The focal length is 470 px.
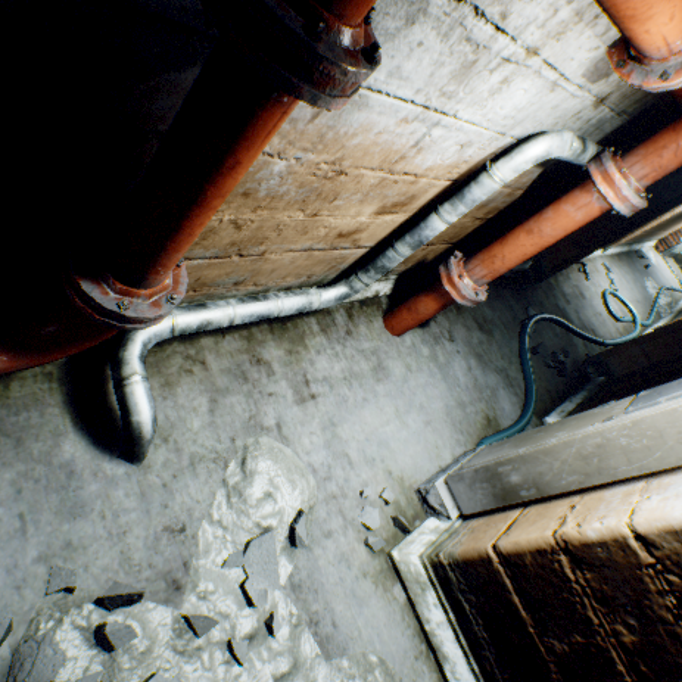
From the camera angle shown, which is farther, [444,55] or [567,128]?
[567,128]

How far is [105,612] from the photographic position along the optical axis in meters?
1.79

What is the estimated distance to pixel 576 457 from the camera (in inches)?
96.2

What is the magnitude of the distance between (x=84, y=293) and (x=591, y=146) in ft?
8.41

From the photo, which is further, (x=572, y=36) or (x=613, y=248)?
(x=613, y=248)

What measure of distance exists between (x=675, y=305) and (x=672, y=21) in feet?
37.9

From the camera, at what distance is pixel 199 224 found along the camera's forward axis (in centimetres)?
133

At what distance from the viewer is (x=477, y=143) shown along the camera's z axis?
2.14m

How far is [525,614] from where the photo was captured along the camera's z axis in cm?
236

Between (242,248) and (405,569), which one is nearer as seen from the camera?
(242,248)

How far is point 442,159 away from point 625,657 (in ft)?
7.42

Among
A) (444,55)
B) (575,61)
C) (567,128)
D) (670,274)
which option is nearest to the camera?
(444,55)

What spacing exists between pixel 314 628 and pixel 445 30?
248 cm

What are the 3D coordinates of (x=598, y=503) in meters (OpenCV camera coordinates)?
(1.20, 0.74, 2.29)

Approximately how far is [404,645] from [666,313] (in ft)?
32.2

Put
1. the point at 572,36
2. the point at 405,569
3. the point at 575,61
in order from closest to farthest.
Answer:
1. the point at 572,36
2. the point at 575,61
3. the point at 405,569

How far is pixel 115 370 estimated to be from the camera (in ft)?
6.43

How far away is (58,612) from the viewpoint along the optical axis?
1698mm

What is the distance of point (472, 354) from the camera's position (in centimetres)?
430

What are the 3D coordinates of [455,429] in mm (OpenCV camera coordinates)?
(867, 654, 3662)

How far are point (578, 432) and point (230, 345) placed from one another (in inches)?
74.1

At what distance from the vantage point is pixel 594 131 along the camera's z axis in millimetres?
2692

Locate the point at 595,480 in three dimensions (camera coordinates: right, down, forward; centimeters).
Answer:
(125, 67, 241)
